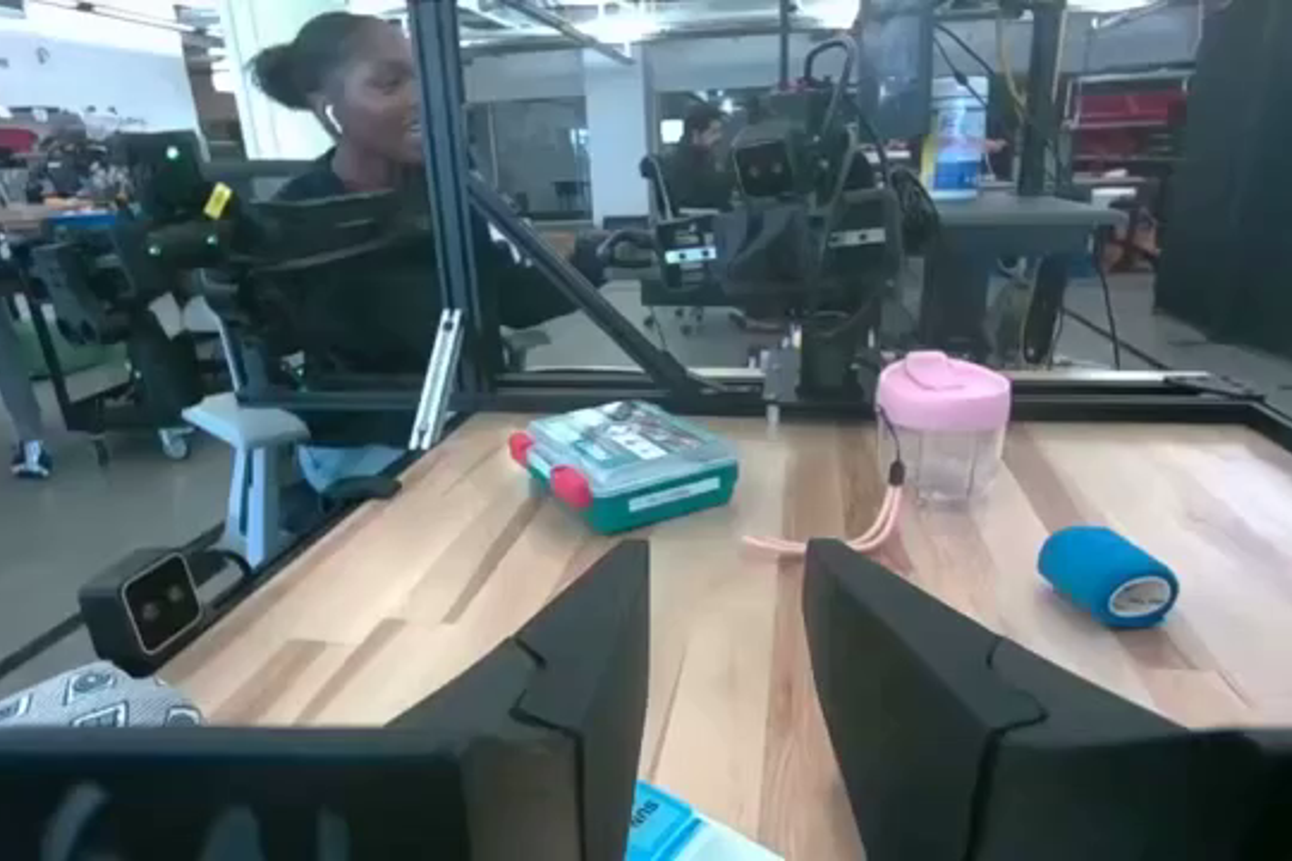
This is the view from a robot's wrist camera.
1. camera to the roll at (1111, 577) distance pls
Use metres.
Around 0.401 metres
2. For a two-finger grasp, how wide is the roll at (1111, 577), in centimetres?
Around 4.2 centimetres
